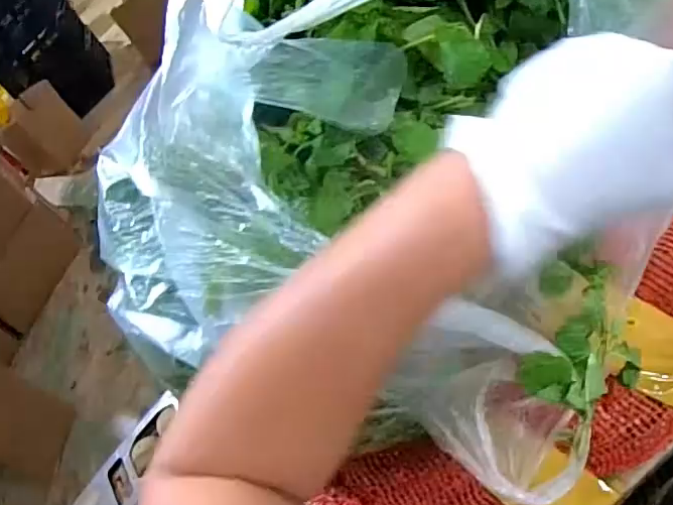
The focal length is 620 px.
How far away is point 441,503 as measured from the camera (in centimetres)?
43.2

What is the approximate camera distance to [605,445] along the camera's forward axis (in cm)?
38.5

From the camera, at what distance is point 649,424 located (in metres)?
0.379

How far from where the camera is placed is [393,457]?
0.484 metres

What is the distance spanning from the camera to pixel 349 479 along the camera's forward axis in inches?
19.58

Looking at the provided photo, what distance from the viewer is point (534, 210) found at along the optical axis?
0.195 meters

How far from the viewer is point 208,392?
0.245 metres
